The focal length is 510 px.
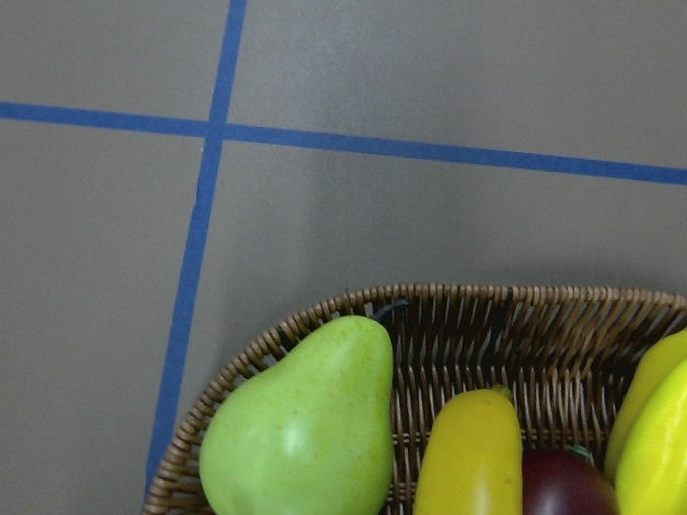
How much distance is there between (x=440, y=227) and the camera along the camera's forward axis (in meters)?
0.279

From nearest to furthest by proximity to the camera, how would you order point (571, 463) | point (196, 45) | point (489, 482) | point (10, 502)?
point (489, 482), point (571, 463), point (10, 502), point (196, 45)

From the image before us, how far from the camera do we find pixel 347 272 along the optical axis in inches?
10.67

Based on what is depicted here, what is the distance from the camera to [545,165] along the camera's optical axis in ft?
0.955

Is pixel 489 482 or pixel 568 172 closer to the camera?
pixel 489 482

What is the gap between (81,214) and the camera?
0.890 feet

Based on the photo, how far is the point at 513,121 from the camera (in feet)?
0.973

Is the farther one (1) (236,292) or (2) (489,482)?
(1) (236,292)

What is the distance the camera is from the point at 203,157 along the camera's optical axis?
28.2cm

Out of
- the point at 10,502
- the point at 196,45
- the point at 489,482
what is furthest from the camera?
the point at 196,45

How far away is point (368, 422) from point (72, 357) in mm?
160

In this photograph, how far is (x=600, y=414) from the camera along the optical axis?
0.254 meters

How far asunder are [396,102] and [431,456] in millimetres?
197

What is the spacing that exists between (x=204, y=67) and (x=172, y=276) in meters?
0.124

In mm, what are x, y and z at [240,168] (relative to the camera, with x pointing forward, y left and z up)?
(281, 57, 49)

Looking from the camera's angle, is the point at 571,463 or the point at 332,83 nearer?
the point at 571,463

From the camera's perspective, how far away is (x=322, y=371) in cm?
19.2

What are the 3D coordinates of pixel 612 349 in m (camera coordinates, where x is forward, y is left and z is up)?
(0.253, -0.134, -0.046)

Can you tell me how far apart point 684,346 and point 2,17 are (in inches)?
15.59

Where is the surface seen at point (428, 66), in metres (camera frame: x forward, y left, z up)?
(0.302, -0.050, 0.113)

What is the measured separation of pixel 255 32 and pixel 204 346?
185 millimetres

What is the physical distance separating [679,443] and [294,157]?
22.1cm

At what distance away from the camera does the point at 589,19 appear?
1.033 feet
